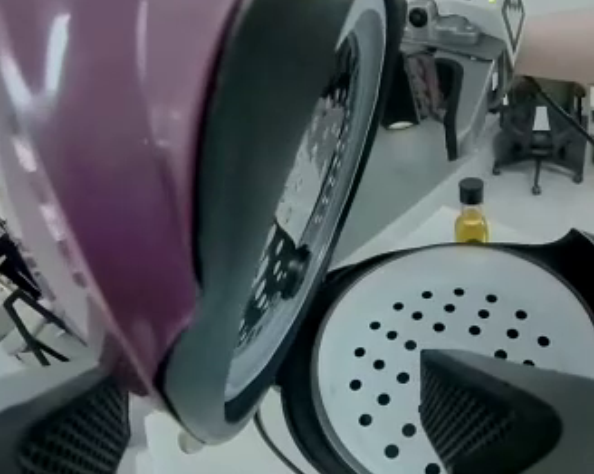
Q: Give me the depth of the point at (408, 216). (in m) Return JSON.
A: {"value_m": 1.45}
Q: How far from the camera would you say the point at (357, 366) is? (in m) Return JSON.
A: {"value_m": 0.25}
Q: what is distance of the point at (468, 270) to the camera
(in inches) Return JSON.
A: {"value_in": 11}
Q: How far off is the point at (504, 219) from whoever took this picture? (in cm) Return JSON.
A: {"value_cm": 147}
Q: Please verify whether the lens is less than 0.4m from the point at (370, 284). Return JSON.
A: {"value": true}
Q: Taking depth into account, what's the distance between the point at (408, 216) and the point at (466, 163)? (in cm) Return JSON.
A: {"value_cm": 66}
